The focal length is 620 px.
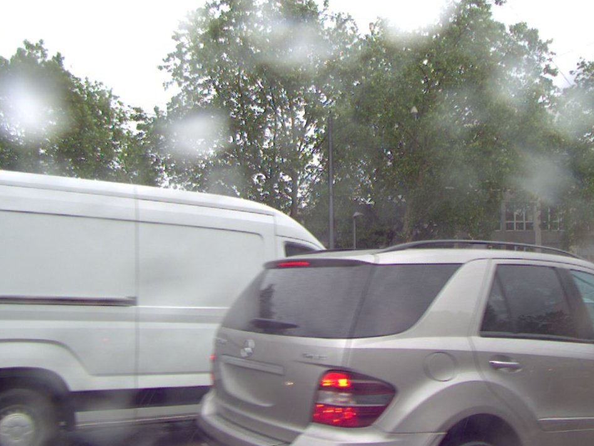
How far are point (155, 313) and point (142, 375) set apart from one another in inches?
21.6

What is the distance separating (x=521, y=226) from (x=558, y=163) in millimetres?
16369

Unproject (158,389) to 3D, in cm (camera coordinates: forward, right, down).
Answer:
(550, -127, 146)

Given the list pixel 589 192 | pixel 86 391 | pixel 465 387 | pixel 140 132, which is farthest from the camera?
pixel 589 192

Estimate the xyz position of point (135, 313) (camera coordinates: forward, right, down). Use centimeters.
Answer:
(546, -146, 78)

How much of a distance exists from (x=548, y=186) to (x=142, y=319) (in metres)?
49.0

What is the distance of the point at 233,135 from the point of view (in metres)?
5.97

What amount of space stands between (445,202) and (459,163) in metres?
4.94

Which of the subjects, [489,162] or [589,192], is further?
[589,192]

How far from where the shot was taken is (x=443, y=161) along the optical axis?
35972mm

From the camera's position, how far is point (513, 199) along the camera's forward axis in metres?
58.2

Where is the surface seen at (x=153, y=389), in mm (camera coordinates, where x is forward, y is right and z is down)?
(5483, -1308, 1460)

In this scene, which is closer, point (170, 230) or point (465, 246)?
point (170, 230)

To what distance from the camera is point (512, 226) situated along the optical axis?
212 feet

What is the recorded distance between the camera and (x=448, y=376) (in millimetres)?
3218

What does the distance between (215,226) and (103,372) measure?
66.9 inches

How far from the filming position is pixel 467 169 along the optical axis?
34.5 m

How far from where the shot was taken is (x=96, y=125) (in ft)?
17.5

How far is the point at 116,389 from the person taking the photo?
5.31m

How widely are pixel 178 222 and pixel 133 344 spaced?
1.16m

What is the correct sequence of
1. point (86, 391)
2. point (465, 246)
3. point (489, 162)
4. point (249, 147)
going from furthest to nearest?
1. point (465, 246)
2. point (489, 162)
3. point (249, 147)
4. point (86, 391)

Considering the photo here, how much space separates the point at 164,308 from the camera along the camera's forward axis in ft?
18.5

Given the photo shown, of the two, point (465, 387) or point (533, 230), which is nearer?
point (465, 387)
